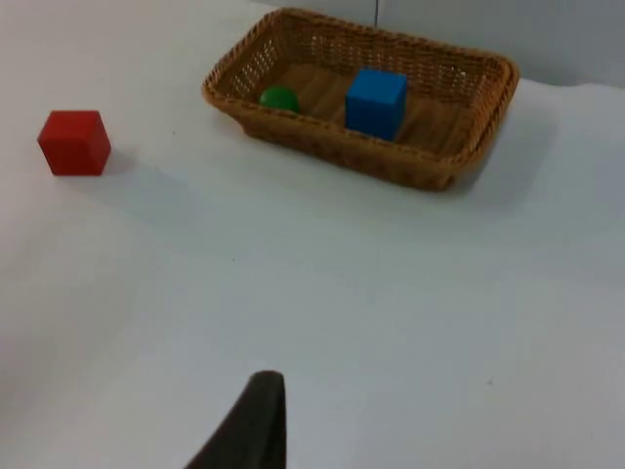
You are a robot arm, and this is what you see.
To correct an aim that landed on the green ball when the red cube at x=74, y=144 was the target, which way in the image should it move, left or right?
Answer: left
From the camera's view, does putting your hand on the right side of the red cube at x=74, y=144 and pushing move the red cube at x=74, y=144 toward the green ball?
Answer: no
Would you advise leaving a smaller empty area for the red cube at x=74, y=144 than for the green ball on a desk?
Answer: no
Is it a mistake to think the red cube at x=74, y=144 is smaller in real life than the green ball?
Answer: yes
